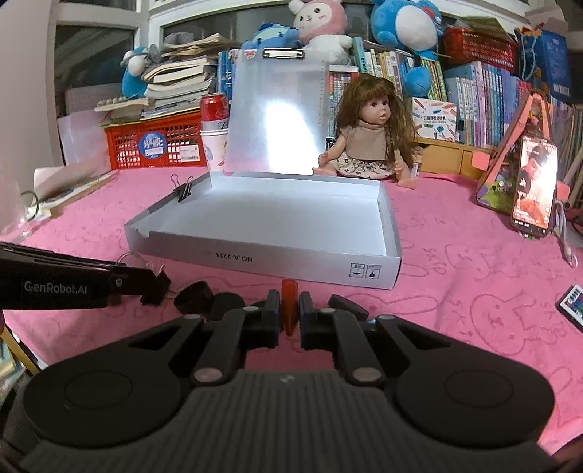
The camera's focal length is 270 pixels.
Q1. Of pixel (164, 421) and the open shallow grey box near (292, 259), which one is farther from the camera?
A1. The open shallow grey box near (292, 259)

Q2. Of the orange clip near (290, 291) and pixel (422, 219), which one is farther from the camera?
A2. Pixel (422, 219)

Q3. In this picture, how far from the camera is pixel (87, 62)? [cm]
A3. ~55.7 cm

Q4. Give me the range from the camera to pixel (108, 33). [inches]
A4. ~23.0 in

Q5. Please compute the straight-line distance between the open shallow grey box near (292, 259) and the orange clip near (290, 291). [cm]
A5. ~12.2 cm

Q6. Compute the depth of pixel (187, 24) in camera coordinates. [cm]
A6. ~73.3 cm

